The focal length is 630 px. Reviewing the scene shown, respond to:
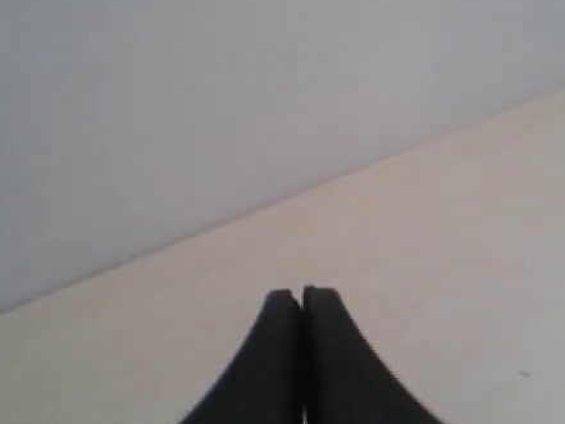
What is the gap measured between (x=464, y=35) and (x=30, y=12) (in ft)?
1.235

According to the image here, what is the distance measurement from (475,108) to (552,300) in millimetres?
231

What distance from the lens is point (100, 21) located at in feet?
1.150

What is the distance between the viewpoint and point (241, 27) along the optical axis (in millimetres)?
408

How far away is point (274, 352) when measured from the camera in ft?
0.304

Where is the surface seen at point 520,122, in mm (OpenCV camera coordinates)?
(276, -104, 723)

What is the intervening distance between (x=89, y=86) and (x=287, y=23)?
14.3 cm

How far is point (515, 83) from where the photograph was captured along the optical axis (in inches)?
25.54

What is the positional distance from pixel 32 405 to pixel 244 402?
346 mm

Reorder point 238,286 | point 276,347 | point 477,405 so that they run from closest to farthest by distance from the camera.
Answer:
point 276,347, point 477,405, point 238,286

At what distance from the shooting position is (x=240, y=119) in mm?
451

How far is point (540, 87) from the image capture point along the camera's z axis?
26.97 inches

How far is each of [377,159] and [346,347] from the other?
1.622ft

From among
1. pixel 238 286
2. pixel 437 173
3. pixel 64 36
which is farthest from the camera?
pixel 437 173

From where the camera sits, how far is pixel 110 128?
0.393 m

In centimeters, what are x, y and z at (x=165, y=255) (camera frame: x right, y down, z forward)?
(-9.1, 3.4, 49.7)

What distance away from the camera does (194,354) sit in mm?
419

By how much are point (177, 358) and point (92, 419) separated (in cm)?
6.2

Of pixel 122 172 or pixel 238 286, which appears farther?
pixel 238 286

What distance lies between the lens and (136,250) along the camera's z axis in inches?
18.23

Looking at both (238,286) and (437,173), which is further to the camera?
(437,173)

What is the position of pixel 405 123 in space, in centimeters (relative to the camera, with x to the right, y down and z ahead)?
(11.3, -8.1, 57.1)

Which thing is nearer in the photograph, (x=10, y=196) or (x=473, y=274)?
(x=10, y=196)
